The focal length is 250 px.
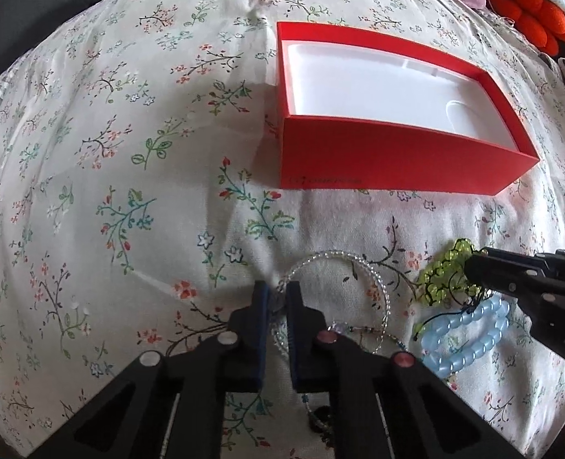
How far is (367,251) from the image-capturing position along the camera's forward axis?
0.418 feet

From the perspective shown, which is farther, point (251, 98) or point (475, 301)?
point (251, 98)

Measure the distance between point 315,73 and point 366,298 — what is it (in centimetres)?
12.8

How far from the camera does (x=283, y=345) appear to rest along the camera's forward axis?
11.1 cm

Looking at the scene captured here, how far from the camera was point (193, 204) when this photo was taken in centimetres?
12.8

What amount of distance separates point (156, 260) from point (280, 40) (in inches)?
5.45

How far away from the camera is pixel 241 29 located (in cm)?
18.4

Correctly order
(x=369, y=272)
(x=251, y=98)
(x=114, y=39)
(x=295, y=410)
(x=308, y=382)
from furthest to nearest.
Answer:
(x=114, y=39) → (x=251, y=98) → (x=369, y=272) → (x=295, y=410) → (x=308, y=382)

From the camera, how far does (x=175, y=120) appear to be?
14.7 centimetres

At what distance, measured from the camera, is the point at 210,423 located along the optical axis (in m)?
0.04

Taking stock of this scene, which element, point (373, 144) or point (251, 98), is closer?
point (373, 144)

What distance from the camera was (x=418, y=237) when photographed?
13.0 cm

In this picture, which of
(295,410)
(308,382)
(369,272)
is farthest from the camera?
(369,272)

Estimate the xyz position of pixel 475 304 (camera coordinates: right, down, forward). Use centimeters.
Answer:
(11.9, 4.6, 11.5)

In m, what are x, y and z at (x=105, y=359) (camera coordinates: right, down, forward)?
(-0.096, 0.072, 0.099)

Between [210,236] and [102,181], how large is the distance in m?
0.09

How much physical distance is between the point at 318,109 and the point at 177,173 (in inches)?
3.38

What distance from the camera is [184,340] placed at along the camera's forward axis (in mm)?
107

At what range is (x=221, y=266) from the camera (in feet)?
0.39

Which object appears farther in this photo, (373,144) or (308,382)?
(373,144)

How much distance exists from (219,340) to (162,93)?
178 millimetres

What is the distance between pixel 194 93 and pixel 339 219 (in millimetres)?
134

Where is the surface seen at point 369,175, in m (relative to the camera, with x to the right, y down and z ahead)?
(0.047, -0.029, 0.126)
